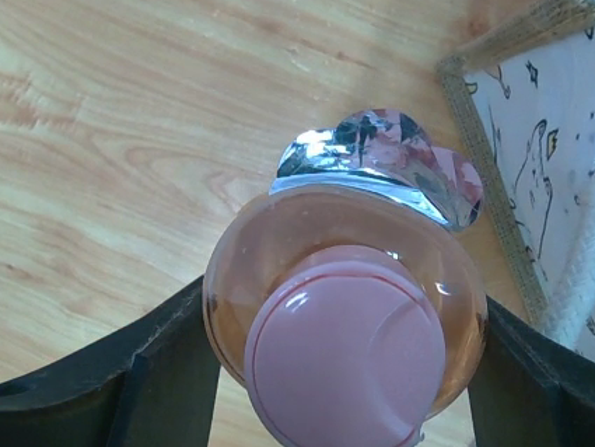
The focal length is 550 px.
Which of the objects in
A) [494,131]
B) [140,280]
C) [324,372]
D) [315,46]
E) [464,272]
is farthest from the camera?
[140,280]

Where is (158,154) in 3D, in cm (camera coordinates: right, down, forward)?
(-7.0, -3.5, 28.9)

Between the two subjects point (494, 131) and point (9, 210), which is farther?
point (9, 210)

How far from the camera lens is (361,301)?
3.56 inches

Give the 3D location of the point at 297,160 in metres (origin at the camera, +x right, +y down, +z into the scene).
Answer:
(0.000, -0.015, 0.129)

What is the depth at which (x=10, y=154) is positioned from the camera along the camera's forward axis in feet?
0.966

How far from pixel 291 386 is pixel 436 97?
0.215 metres

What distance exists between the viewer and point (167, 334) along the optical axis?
4.17 inches

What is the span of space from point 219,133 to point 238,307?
18.2 cm

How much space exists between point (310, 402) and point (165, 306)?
0.046 m

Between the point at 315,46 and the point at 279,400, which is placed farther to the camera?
the point at 315,46

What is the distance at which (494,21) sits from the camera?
0.876 feet

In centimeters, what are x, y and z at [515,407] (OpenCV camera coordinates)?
(4.0, 3.4, 9.7)

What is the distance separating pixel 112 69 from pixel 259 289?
0.690 ft

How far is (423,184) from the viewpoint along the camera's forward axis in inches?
4.80

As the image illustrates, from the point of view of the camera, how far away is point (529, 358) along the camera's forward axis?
0.306 ft

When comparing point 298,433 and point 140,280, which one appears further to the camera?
point 140,280

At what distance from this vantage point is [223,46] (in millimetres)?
279

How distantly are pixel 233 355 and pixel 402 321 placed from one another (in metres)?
0.042

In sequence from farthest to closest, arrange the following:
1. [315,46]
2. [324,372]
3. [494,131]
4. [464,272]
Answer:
[315,46] > [494,131] > [464,272] > [324,372]

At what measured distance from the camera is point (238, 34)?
27.8cm

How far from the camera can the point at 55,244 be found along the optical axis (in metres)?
0.299
